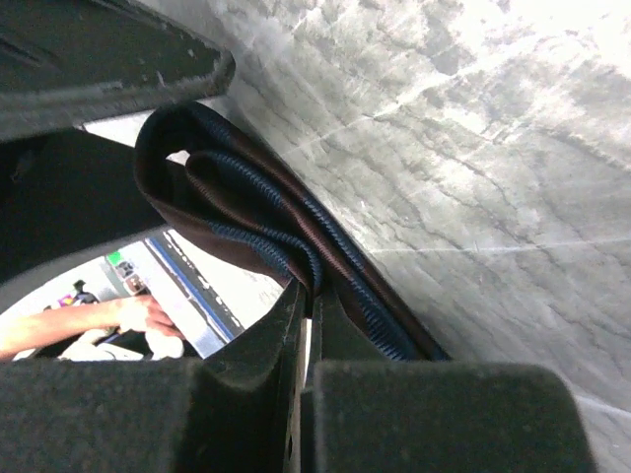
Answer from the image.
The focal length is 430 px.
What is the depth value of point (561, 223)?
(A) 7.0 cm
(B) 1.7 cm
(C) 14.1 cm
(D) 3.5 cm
A
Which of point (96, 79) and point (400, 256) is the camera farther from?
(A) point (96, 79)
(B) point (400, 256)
B
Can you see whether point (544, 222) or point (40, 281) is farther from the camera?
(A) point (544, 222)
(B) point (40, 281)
B
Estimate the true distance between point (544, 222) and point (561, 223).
0.3 cm
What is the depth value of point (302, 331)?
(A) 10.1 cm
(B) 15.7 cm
A
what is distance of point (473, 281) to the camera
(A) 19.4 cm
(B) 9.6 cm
B
